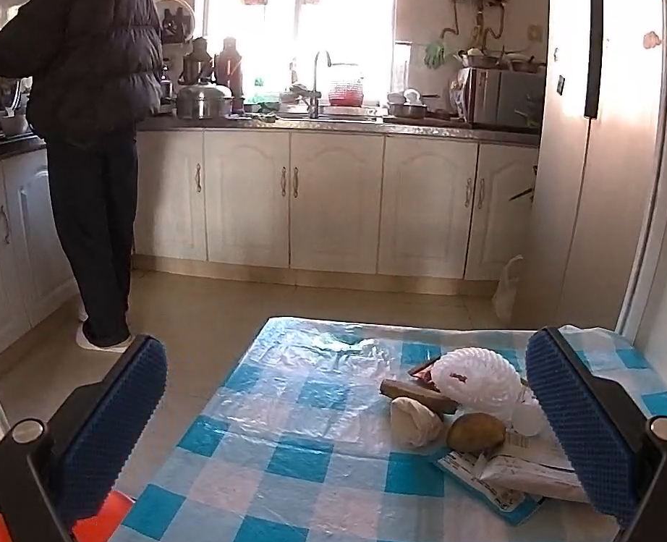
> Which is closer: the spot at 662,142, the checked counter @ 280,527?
the checked counter @ 280,527
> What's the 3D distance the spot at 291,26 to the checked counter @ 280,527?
238.8 centimetres
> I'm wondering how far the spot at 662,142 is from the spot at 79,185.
142.8 centimetres
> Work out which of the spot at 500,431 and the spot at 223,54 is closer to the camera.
the spot at 500,431
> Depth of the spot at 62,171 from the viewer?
112.8 centimetres
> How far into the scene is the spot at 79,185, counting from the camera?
117.7 centimetres
